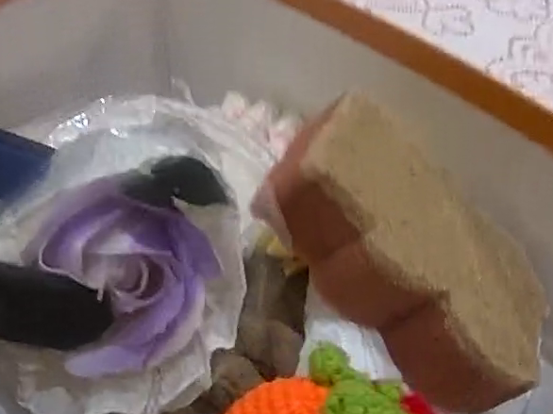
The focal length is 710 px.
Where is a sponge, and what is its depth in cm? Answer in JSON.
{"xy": [379, 223], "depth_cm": 20.7}
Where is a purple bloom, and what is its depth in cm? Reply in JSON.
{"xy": [149, 257], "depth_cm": 17.2}
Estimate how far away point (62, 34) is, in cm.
30.7
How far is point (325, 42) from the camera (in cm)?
28.7
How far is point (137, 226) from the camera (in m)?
0.171
